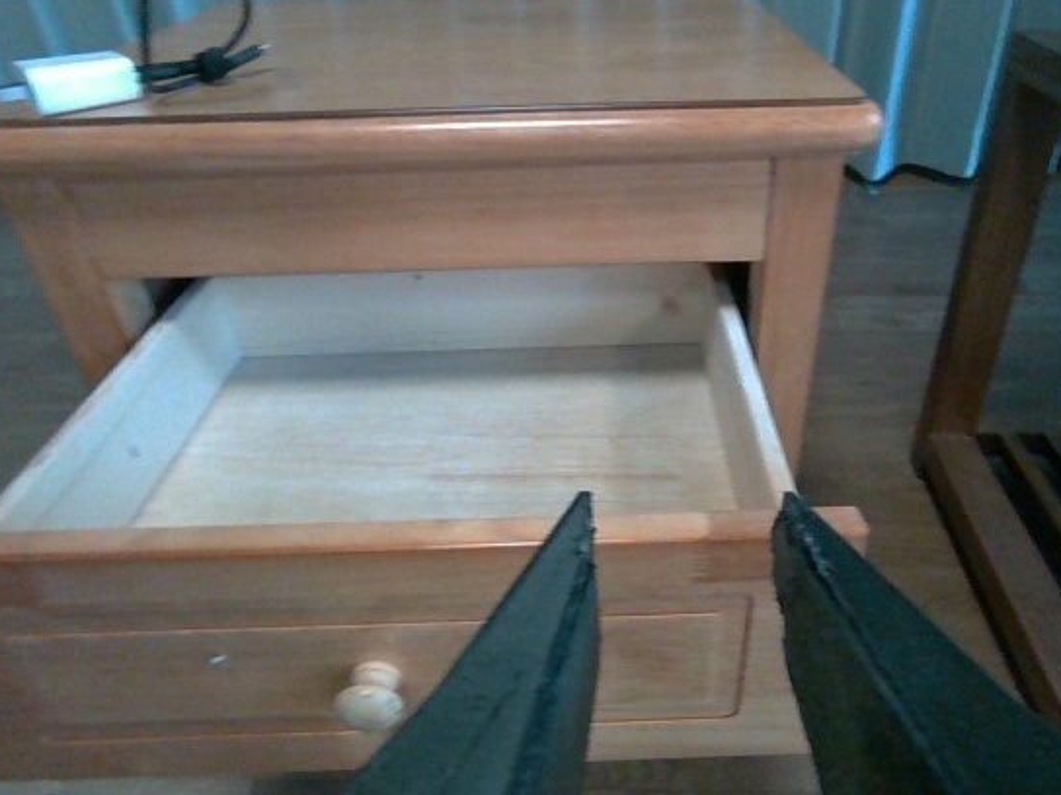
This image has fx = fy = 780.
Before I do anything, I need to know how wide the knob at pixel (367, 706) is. approx. 2.2 centimetres
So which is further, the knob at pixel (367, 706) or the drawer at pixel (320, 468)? the drawer
